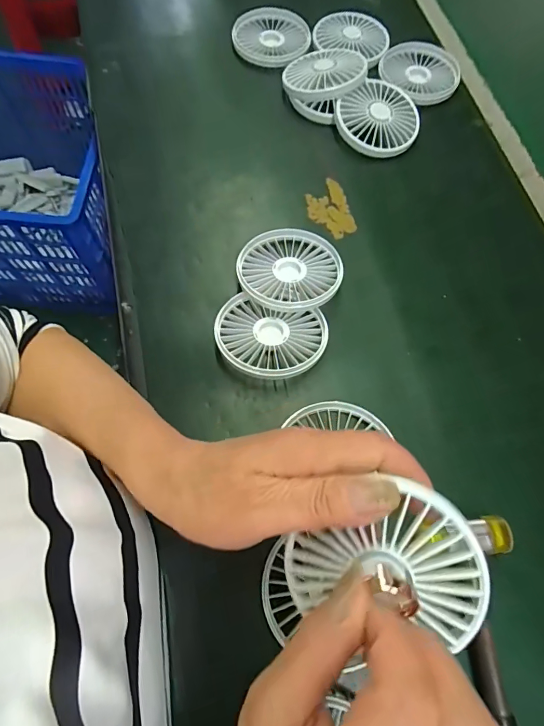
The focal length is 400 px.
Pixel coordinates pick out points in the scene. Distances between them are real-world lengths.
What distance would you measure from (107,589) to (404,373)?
0.837 feet

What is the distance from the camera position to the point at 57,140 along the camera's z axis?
1.08 meters

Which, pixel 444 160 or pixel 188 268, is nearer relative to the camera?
pixel 188 268

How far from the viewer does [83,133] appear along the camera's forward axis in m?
1.08

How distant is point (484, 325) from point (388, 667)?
297mm

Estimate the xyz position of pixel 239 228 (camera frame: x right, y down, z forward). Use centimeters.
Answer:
(-3.1, -12.7, 37.8)

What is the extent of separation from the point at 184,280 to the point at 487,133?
0.37 metres

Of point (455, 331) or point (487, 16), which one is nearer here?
point (455, 331)

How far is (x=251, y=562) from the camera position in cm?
26.9

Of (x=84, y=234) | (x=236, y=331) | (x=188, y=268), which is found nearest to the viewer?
(x=236, y=331)

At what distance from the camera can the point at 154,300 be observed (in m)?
0.34

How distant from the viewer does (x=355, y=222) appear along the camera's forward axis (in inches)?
15.13

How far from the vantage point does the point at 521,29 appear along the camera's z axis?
1197 mm

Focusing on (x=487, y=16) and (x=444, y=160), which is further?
(x=487, y=16)

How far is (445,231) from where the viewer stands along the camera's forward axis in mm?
383

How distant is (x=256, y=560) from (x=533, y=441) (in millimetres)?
229

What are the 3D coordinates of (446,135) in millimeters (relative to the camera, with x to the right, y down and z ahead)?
(192, -249, 439)

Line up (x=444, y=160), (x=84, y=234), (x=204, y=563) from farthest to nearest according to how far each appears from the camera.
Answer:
(x=84, y=234) > (x=444, y=160) > (x=204, y=563)

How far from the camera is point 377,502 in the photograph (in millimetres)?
167

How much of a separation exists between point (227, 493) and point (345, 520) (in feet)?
0.17

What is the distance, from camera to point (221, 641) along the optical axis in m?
0.26

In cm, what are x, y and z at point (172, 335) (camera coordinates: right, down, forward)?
(-8.2, -2.2, 32.9)

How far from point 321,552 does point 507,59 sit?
5.487 feet
